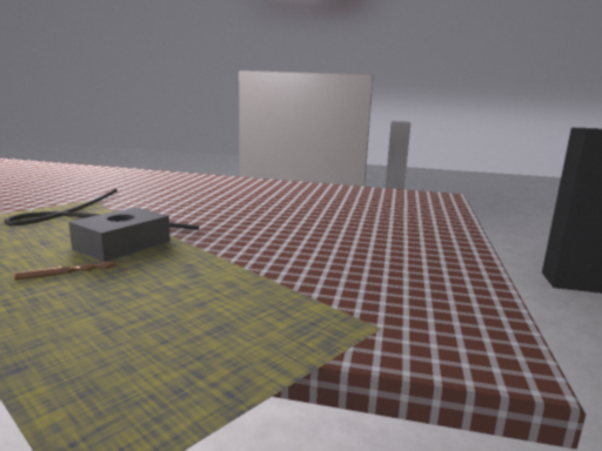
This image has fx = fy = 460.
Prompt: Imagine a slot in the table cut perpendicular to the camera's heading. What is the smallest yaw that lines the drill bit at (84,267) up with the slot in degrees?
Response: around 25°

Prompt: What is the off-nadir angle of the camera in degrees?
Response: around 73°

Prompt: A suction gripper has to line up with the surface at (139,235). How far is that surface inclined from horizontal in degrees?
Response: around 90°

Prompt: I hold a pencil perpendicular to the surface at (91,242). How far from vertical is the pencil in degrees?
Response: around 90°

